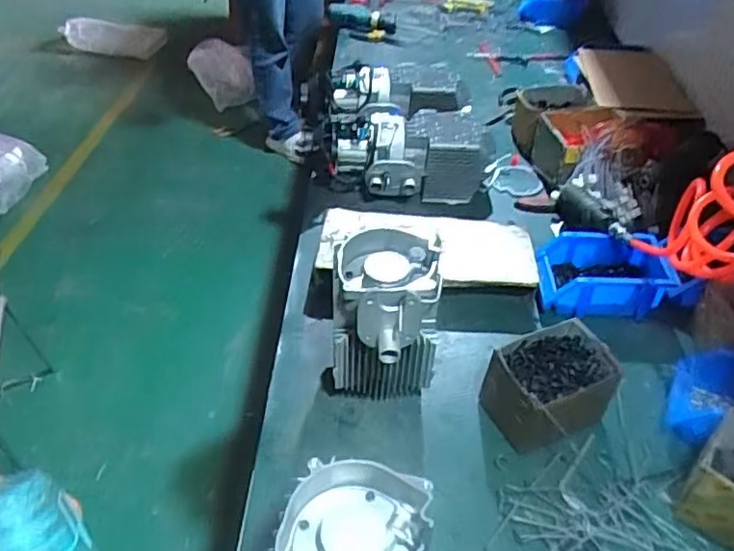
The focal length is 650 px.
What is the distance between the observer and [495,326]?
968 mm

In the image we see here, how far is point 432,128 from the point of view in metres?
1.197

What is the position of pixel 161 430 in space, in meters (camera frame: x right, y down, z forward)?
(-0.555, 0.417, 1.748)

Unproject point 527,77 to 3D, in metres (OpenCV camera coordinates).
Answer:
(0.412, -0.509, 1.665)

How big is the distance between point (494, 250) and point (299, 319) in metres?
0.319

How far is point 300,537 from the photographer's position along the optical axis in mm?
537

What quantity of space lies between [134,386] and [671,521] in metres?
1.497

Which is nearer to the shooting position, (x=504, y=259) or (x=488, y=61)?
(x=504, y=259)

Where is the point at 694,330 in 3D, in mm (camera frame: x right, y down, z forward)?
(466, 79, 923)

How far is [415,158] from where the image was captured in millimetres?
1152

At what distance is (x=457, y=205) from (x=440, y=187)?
5.9cm

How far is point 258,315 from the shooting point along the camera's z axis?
2009 mm

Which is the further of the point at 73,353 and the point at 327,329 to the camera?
the point at 73,353

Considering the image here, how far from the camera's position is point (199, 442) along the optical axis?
1.692 meters

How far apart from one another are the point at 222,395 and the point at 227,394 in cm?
1.7

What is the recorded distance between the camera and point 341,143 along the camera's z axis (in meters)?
1.159

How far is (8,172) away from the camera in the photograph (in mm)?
2185

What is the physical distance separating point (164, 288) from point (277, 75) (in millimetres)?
889

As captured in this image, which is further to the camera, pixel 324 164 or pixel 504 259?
pixel 324 164

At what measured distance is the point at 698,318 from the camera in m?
0.920

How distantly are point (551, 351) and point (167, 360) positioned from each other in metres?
1.346

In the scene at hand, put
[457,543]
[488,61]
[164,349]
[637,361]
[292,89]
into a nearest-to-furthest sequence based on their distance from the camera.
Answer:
1. [457,543]
2. [637,361]
3. [488,61]
4. [164,349]
5. [292,89]

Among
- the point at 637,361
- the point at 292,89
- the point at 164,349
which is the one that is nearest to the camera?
the point at 637,361
